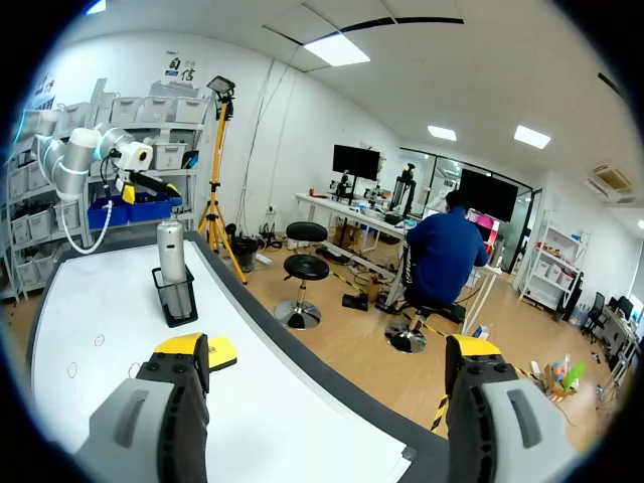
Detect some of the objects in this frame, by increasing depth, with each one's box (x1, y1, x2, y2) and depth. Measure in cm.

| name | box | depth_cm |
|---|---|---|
| white storage bin | [175, 97, 207, 124] | 134.6 |
| white storage bin | [155, 143, 186, 170] | 135.7 |
| black monitor | [459, 169, 518, 222] | 147.2 |
| black office chair | [384, 244, 465, 353] | 151.1 |
| black office chair | [274, 221, 329, 330] | 160.3 |
| yellow tripod | [197, 83, 248, 285] | 166.4 |
| black monitor | [333, 145, 380, 180] | 235.1 |

